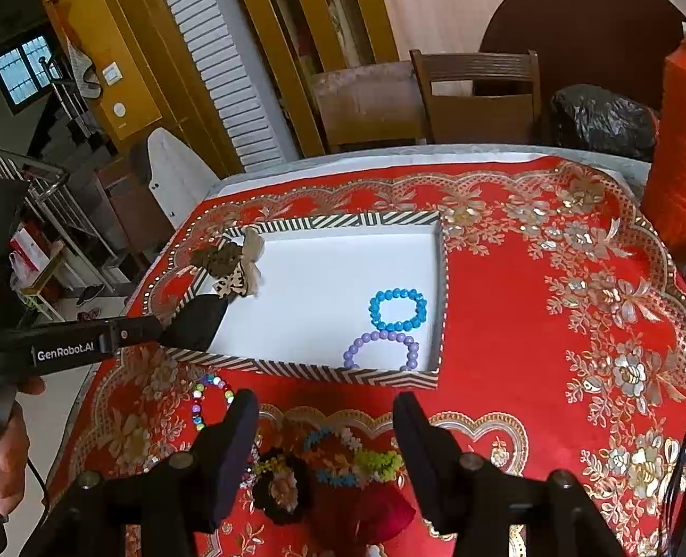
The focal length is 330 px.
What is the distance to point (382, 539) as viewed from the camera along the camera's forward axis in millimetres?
185

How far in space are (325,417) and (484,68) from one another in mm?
985

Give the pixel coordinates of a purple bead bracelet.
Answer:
[382, 352]

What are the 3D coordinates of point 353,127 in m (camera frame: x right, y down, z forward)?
(0.042, -0.519, 1.033)

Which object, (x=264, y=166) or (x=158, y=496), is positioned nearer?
(x=158, y=496)

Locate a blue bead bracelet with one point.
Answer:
(398,308)

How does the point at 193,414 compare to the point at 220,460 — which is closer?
the point at 220,460

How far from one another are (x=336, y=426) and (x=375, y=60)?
106.2 cm

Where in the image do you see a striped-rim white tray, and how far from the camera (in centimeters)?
[337, 374], 29.2 centimeters

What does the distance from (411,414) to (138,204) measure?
1.28 metres

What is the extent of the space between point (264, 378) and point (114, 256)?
94.18 inches

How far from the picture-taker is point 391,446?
0.830 ft

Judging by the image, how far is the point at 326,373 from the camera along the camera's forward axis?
29.5cm

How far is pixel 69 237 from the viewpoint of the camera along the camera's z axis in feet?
5.70

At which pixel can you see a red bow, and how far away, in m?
[364, 530], 0.192 m

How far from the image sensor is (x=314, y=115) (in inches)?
42.75

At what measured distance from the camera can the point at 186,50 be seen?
88.7 centimetres

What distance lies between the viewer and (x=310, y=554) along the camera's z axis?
0.20m

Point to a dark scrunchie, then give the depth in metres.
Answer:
(278, 490), 0.241 metres

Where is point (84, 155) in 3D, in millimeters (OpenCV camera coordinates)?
(-2830, -1499, 2613)

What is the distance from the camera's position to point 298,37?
0.95 meters

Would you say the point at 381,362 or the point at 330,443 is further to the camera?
the point at 381,362
